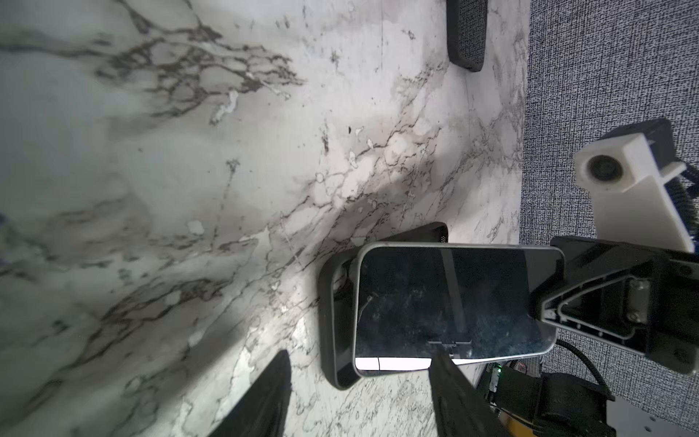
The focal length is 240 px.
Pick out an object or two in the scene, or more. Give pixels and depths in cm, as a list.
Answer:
- phone (453, 302): 14.7 cm

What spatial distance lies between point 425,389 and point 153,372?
0.089 metres

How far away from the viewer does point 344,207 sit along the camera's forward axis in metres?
0.142

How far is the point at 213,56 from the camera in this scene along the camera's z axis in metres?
0.088

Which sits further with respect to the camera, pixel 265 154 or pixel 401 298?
pixel 401 298

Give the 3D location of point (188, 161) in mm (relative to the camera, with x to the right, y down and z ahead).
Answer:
(-59, -20, 84)

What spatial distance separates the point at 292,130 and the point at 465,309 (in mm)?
136

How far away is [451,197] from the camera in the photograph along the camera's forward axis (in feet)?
0.840

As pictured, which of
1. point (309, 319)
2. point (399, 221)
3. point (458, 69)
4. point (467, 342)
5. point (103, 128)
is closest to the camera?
point (103, 128)

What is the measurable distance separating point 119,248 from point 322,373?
0.111 meters

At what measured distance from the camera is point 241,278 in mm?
100

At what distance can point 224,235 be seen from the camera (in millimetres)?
94

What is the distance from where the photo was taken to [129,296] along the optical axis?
7.5 centimetres

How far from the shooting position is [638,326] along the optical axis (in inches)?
6.28

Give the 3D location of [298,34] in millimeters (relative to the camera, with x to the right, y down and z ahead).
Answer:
(-27, -81, 111)

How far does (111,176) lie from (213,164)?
2.7 cm

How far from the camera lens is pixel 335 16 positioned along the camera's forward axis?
0.412 ft

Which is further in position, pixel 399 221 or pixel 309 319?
pixel 399 221
